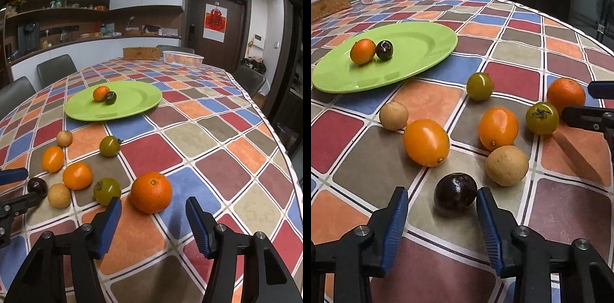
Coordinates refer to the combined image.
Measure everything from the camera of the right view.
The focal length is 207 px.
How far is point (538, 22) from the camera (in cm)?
36.8
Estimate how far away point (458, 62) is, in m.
0.255
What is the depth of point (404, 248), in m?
0.117
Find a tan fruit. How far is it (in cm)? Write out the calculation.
Position in the image: (506, 165)
Opposite edges: (494, 182), (520, 149)
Apparent size = sqrt((520 - 494)^2 + (182 - 149)^2) = 42 px
Real size: about 2.7 cm
Depth = focal length * real size / apparent size = 207 * 2.7 / 42 = 13.3 cm
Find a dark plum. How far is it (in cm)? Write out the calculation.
Position in the image: (455, 195)
Opposite edges: (455, 172), (455, 216)
Apparent size = 216 - 172 = 44 px
Real size: about 2.7 cm
Depth = focal length * real size / apparent size = 207 * 2.7 / 44 = 12.7 cm
